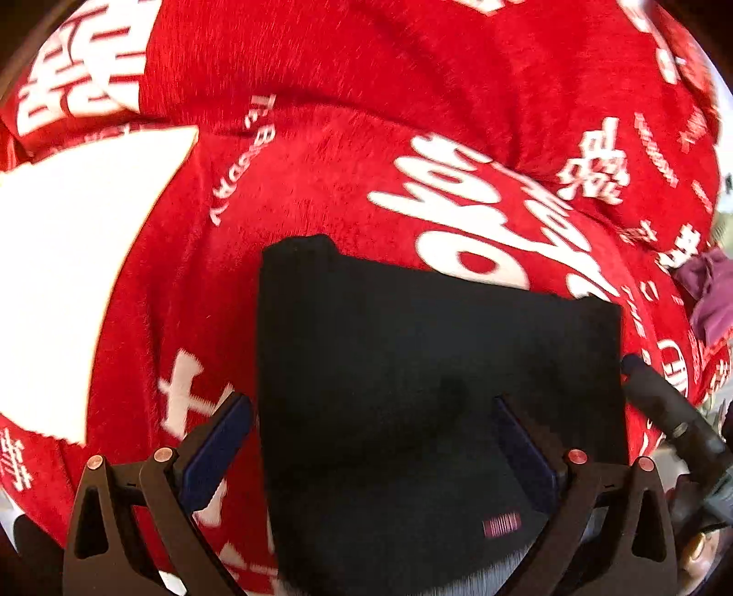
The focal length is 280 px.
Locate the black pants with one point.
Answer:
(435, 390)

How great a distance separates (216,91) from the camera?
23.7cm

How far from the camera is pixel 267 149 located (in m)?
0.292

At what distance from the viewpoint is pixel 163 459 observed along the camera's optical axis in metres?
0.060

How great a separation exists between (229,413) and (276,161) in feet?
0.915

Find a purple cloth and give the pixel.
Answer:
[710, 294]

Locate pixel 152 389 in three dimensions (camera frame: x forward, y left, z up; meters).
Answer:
(0.147, 0.149, -0.053)

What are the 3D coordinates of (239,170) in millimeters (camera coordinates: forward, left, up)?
(276, 151, 165)

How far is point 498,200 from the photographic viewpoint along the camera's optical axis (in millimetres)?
317

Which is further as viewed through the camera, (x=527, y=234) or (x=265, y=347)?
(x=527, y=234)

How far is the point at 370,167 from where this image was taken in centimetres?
28.0

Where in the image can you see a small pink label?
[503,525]

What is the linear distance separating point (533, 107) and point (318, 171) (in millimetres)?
319

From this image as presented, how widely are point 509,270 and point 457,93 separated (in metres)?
0.238

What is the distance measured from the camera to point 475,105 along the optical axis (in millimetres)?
279

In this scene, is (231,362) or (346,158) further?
(346,158)

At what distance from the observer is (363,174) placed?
0.885 ft

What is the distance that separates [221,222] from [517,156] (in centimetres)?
42.6

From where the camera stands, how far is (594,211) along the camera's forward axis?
419 mm

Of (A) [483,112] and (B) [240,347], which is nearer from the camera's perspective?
(B) [240,347]
